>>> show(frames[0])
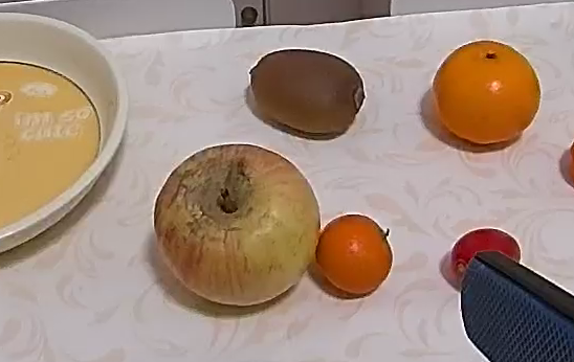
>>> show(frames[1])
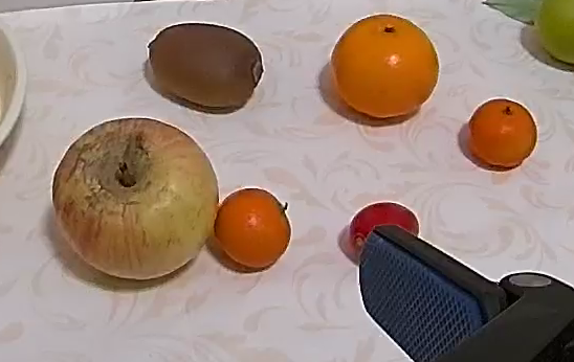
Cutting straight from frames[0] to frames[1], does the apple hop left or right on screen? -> left
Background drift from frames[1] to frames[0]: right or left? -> right
